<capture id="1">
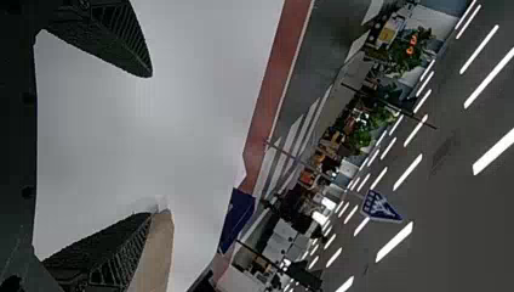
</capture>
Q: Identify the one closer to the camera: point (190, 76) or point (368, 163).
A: point (190, 76)
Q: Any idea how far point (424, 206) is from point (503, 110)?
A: 190 cm
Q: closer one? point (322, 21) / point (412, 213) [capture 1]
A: point (322, 21)
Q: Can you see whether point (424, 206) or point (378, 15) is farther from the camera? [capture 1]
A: point (378, 15)
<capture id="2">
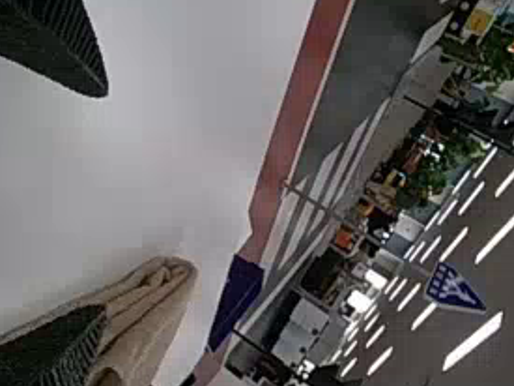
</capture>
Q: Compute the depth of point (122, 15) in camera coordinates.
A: 25 cm
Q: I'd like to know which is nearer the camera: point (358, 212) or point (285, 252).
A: point (285, 252)
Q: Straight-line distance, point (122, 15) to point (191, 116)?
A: 13 cm
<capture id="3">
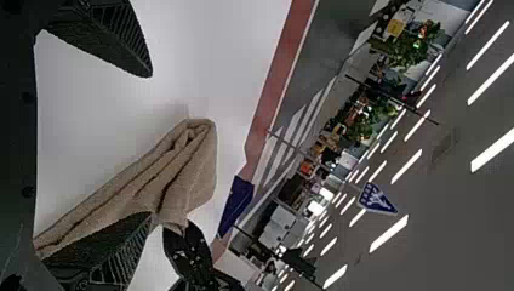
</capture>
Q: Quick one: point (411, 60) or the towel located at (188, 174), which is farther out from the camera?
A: point (411, 60)
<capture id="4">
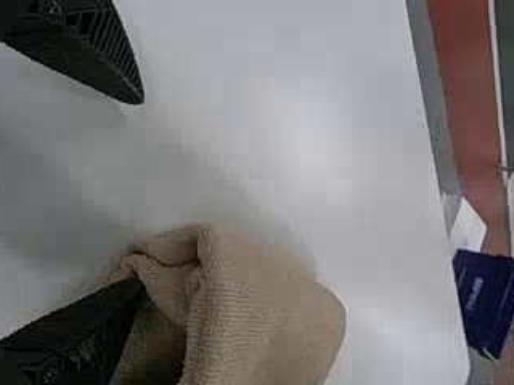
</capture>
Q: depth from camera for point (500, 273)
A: 183 cm
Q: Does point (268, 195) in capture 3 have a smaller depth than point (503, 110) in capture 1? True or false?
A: false
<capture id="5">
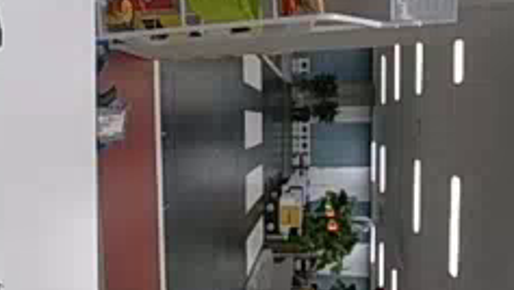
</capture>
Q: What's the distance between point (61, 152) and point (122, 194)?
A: 228 cm
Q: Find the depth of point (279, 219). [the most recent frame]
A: 884 cm
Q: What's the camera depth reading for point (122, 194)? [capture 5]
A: 263 cm
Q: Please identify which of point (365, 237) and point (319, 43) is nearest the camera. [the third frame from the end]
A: point (319, 43)
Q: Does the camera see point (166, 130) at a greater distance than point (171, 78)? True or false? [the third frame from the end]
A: true
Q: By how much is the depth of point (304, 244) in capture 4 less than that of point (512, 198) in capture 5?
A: 422 cm
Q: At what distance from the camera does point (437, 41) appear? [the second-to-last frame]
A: 206 cm
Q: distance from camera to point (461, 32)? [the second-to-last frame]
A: 223 cm
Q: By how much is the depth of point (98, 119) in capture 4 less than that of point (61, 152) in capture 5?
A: 25 cm
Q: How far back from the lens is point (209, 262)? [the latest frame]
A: 454 cm
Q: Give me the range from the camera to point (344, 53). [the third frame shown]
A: 571 cm
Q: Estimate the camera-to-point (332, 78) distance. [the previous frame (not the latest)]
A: 30 cm
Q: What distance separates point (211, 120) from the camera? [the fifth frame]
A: 475 cm
